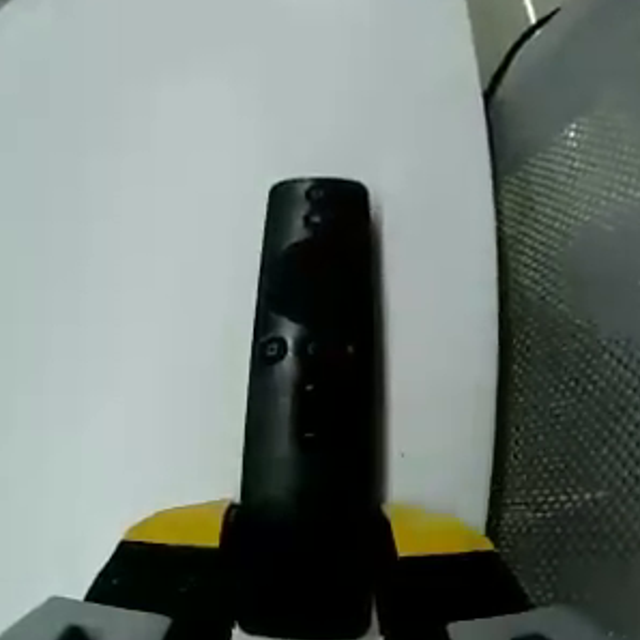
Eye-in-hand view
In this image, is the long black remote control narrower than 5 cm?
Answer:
Yes.
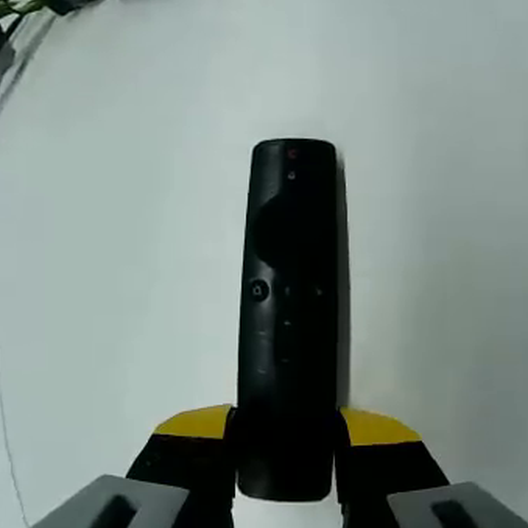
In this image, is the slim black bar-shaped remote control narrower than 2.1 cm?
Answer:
No.
